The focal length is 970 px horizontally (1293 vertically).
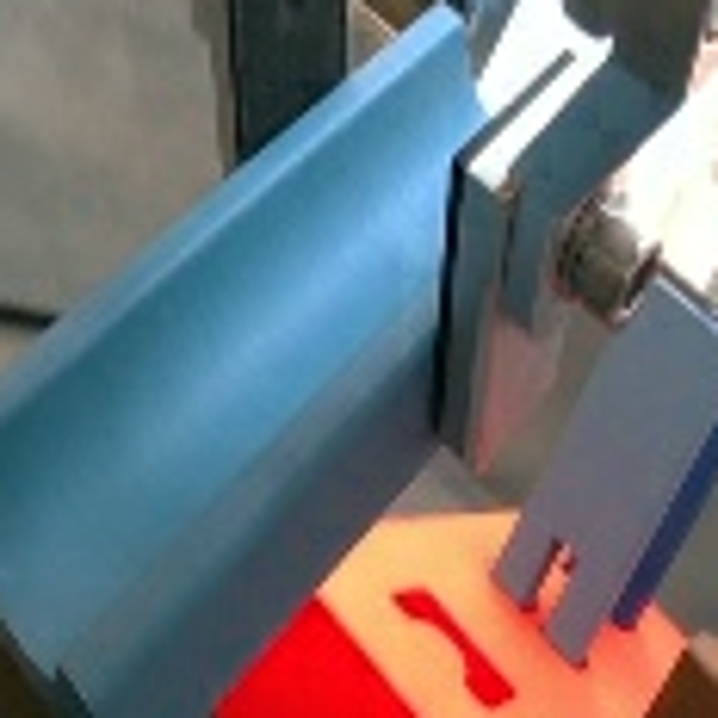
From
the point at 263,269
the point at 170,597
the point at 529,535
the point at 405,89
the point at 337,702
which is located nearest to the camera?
the point at 170,597

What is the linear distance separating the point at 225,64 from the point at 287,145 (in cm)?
1.2

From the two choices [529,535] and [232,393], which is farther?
[529,535]

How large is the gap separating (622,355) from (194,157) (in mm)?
269

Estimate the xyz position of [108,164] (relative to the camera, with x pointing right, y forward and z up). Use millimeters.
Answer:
(-120, 466, 69)

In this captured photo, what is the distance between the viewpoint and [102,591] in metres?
0.111

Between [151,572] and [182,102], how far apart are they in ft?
1.424

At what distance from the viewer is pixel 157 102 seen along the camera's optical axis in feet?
1.654

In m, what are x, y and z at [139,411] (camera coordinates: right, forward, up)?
(-0.027, 0.118, -0.005)

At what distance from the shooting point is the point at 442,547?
1.146 feet

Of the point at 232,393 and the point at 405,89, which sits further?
the point at 405,89

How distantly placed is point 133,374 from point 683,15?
0.069m

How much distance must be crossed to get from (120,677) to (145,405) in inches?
1.07

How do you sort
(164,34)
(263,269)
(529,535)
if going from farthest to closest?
1. (164,34)
2. (529,535)
3. (263,269)

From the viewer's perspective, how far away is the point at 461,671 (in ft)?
0.938

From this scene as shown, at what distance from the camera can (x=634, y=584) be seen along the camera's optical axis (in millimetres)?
395

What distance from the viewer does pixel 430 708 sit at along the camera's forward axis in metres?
0.260

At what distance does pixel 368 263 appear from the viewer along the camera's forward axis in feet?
0.454

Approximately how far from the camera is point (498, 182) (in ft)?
0.360

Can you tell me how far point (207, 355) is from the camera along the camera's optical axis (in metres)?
0.124

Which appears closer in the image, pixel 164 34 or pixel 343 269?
pixel 343 269

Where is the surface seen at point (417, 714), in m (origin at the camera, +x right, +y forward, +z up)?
(0.016, 0.255, -0.072)

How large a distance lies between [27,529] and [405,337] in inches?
2.01
